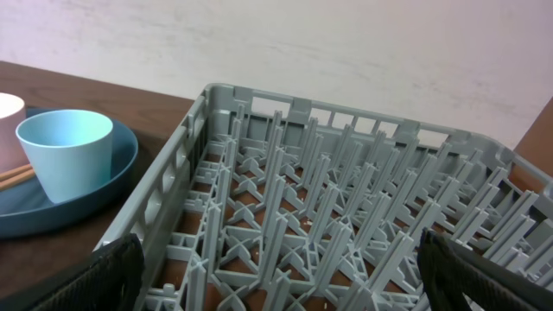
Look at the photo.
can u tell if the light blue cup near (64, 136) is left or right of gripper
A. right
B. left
B
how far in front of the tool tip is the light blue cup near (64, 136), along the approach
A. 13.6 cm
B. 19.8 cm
B
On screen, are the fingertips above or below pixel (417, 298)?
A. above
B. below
A
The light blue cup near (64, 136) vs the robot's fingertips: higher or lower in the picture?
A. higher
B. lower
A
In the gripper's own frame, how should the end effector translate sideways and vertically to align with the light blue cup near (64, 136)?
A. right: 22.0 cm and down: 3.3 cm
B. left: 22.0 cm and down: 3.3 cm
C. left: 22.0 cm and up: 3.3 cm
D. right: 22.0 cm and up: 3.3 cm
B
